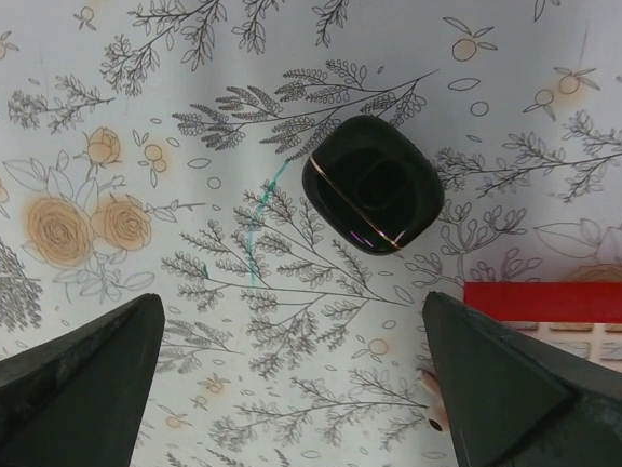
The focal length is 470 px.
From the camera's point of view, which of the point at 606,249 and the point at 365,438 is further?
the point at 365,438

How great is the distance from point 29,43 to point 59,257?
107mm

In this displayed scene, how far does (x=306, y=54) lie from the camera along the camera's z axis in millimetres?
189

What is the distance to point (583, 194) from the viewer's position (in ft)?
0.613

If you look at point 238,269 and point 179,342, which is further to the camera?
point 179,342

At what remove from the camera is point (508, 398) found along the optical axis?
0.092 meters

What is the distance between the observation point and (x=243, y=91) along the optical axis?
0.199m

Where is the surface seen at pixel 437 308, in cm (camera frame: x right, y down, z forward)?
(3.7, 2.2, 13.8)

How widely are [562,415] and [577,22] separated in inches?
5.94

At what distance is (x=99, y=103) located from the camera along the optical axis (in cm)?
21.3

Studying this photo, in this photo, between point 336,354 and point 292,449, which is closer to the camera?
point 336,354

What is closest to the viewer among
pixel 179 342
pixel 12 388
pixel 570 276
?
pixel 12 388

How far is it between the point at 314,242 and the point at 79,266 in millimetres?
131

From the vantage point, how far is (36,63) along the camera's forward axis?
0.213 meters

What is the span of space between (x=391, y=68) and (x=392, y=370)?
0.458 ft

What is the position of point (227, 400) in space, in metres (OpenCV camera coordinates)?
(-0.047, 0.093, 0.257)

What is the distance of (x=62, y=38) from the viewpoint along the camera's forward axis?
0.207 m

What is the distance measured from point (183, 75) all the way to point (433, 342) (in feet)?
0.491

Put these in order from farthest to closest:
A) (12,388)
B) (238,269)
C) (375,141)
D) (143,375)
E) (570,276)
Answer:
(238,269), (570,276), (375,141), (143,375), (12,388)

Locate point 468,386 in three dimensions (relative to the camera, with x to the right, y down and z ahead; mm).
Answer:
(38, 37, 114)

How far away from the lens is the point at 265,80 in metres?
0.196

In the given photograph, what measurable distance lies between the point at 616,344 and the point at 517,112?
0.109 meters

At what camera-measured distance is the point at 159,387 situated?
26.4 centimetres
